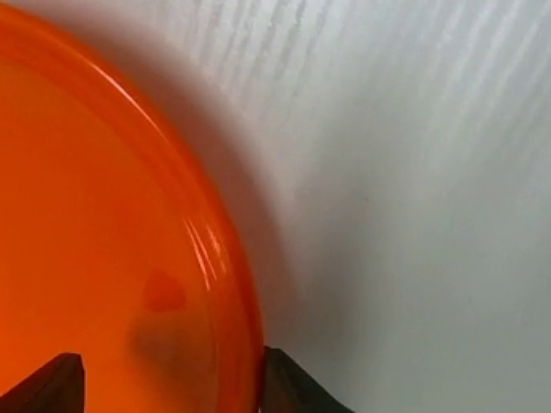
Prompt: Could you estimate how far the spot at 293,165 is from the camera? Reply in plain English.
Response: The z-distance from the camera to the spot at 293,165 is 13.7 cm.

Prompt: What's the as-the-crow-flies distance from the spot at 496,407 to the spot at 448,199? Reply in plain English.
Response: Measured in 3D, the distance from the spot at 496,407 to the spot at 448,199 is 4.9 cm.

Prompt: how far is it the spot at 207,405 to the spot at 46,8
Reply in plain English.
Response: From the spot at 207,405 to the spot at 46,8 it is 10.1 cm.

Prompt: Checking: how far is the spot at 496,407 from my camera right now? Reply in plain English.
Response: The depth of the spot at 496,407 is 14.2 cm.

Prompt: Could you tell me how far apart the spot at 369,296 and the spot at 445,252 really are? Reply in plain English.
Response: Going straight from the spot at 369,296 to the spot at 445,252 covers 1.9 cm.

Prompt: Find the distance between the spot at 369,296 and the camera. Reply in plain English.
Response: Measured from the camera, the spot at 369,296 is 14.2 cm away.

